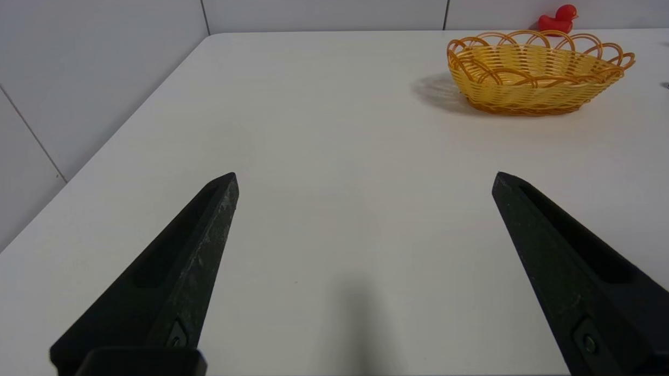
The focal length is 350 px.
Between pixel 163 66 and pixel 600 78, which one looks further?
pixel 163 66

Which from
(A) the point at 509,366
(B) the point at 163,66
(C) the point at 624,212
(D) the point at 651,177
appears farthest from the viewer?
(B) the point at 163,66

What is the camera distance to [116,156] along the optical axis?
352 mm

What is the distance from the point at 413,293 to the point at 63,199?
308 millimetres

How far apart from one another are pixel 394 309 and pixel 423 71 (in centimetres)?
35.4

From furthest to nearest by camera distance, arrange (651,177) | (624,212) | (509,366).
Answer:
(651,177) > (624,212) > (509,366)

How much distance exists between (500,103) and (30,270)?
0.446 m

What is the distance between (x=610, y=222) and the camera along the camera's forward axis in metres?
0.267

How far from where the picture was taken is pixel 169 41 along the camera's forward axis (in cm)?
50.5

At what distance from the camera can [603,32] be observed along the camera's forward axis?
1.860ft

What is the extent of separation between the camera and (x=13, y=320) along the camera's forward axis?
8.84 inches

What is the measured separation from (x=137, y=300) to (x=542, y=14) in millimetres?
704

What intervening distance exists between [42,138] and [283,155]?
217 millimetres

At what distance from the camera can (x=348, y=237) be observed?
0.872 feet

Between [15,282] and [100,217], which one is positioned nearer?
[15,282]

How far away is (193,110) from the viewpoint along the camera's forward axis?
415 mm

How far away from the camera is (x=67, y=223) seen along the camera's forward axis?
286mm

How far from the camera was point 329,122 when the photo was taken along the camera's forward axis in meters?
0.384

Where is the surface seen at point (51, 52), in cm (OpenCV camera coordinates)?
(-26.0, -12.4, 32.1)

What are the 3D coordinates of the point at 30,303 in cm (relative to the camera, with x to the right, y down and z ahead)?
(-20.5, 7.8, 23.3)

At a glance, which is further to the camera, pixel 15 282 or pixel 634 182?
pixel 634 182

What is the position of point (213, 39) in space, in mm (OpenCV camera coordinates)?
(-205, -253, 594)

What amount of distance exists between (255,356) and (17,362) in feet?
0.464
